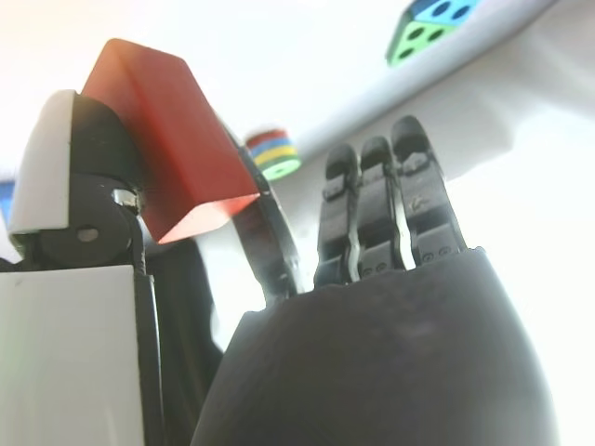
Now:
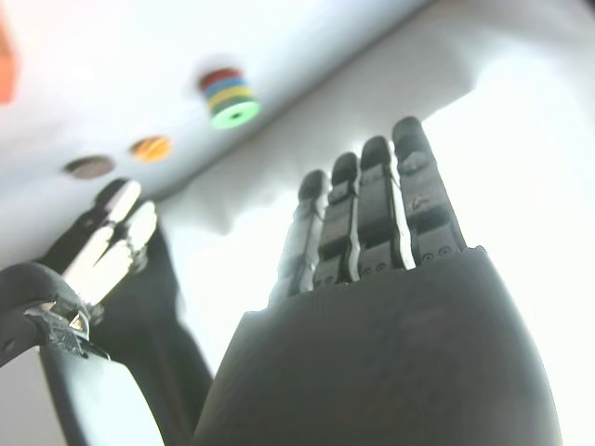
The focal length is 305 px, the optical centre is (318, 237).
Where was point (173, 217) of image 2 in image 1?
[211, 243]
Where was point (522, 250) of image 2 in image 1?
[554, 308]
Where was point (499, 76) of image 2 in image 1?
[536, 138]
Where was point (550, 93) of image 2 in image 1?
[589, 160]
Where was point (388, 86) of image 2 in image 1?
hidden
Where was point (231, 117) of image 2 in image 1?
[276, 171]
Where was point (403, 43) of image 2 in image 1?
[440, 98]
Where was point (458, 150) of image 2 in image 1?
[492, 204]
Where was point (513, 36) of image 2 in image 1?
[552, 102]
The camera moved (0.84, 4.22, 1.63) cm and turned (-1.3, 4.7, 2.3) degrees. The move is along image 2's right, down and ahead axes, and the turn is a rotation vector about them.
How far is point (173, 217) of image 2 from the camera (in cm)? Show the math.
In image 1: (211, 243)
Lens distortion: small
With the camera's turn undone = (211, 243) rotated by (1.3, -4.7, -2.3) degrees = (182, 241)
Disparity in y = 241 - 217 = 24 px
Pixels from centre = 241 - 237 = 4 px
Depth = (focal length × move down - pixels from centre × move ahead) / disparity = (305 × 4.22 - 4 × 1.63) / 24 = (1287.1 - 6.52) / 24 = 1280.58 / 24 = 53.4 cm
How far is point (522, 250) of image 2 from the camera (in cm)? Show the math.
In image 1: (554, 308)
Lens distortion: small
With the camera's turn undone = (554, 308) rotated by (1.3, -4.7, -2.3) degrees = (518, 288)
Disparity in y = 288 - 250 = 38 px
Pixels from centre = 288 - 237 = 51 px
Depth = (focal length × move down - pixels from centre × move ahead) / disparity = (305 × 4.22 - 51 × 1.63) / 38 = (1287.1 - 83.13) / 38 = 1203.97 / 38 = 31.7 cm
